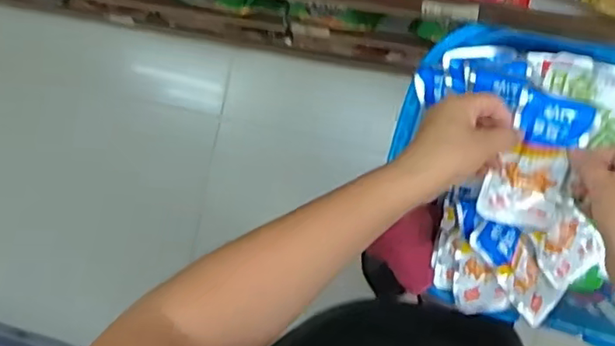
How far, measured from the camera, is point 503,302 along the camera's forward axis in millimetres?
619

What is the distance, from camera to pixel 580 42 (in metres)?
0.610

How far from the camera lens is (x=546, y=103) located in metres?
0.500

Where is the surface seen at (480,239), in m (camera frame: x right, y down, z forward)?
(0.175, 0.067, 0.593)

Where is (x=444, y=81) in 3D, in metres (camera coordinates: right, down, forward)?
(0.143, -0.096, 0.613)

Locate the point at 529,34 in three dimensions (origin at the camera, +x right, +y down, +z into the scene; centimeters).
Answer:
(23.4, -14.6, 61.2)

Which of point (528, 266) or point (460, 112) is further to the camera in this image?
point (528, 266)

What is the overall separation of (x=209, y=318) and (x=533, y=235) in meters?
0.379

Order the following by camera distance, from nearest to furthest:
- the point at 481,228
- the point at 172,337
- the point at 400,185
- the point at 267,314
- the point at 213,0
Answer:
1. the point at 172,337
2. the point at 267,314
3. the point at 400,185
4. the point at 481,228
5. the point at 213,0

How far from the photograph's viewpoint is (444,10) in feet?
2.001

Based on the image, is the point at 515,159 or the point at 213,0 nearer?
the point at 515,159

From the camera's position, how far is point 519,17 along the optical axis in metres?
0.601

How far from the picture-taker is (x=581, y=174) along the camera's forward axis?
48.7cm

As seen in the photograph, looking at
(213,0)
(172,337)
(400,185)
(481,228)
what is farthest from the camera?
(213,0)

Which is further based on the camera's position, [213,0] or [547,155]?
[213,0]

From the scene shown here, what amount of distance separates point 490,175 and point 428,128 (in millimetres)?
92

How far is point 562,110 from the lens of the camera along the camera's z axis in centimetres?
50.0

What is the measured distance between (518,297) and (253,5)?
521 millimetres

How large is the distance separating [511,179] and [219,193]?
976 mm

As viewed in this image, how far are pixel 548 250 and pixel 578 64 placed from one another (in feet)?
0.649

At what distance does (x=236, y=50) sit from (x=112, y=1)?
0.258 metres

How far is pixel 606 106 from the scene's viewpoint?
0.583 meters

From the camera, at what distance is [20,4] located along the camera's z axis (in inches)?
49.29
